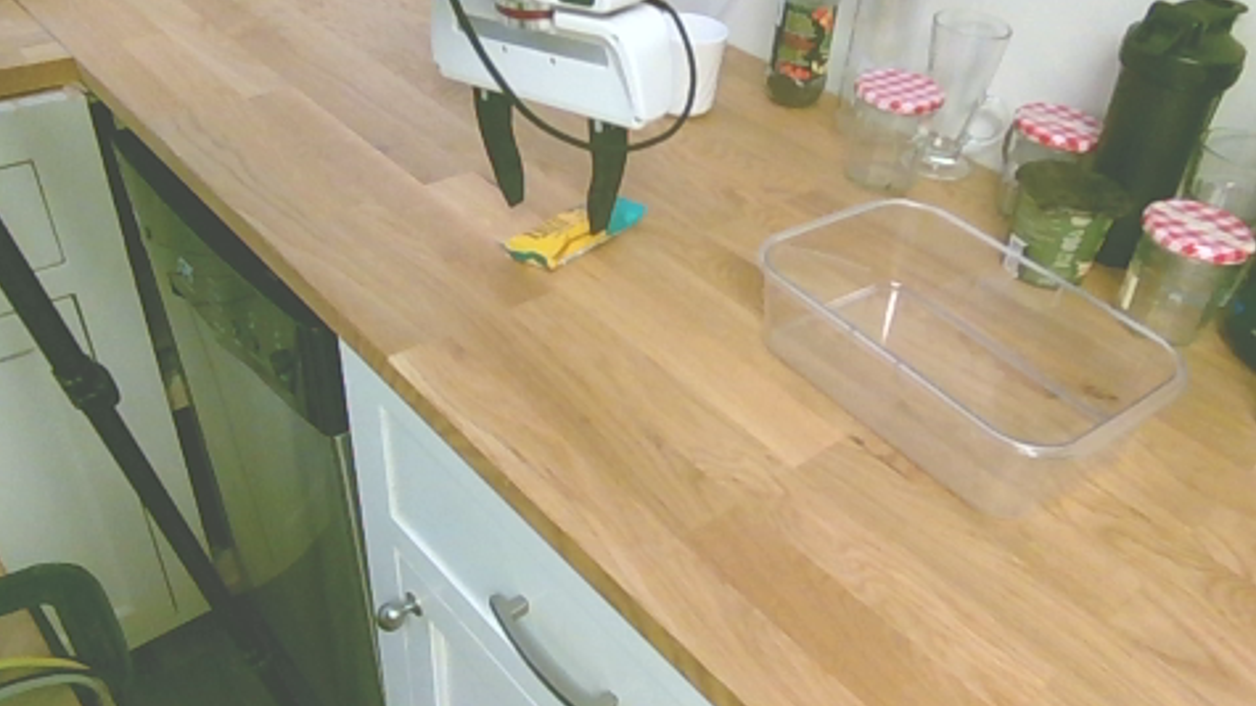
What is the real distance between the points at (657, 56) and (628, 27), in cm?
3.0
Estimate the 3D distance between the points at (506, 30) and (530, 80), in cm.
3.8
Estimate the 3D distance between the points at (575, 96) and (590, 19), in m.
0.065
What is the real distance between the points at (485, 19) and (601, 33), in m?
0.114
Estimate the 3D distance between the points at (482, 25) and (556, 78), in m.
0.073
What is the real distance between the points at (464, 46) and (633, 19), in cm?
15.6
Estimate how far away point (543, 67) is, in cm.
71.8
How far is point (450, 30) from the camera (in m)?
0.753
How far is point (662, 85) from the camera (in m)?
0.691
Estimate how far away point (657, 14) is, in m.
0.679
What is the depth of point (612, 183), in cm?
75.8
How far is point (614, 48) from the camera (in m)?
0.669
